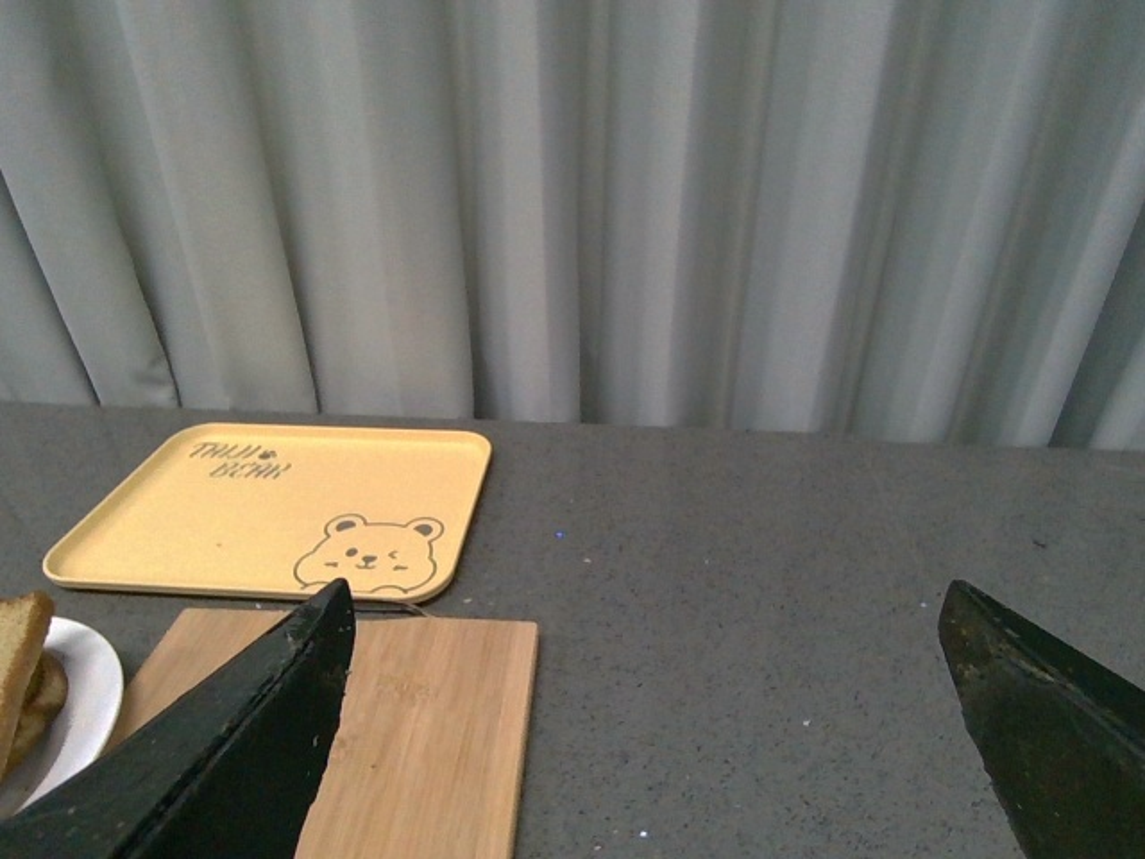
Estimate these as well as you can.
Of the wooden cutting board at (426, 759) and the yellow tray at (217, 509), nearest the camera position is the wooden cutting board.
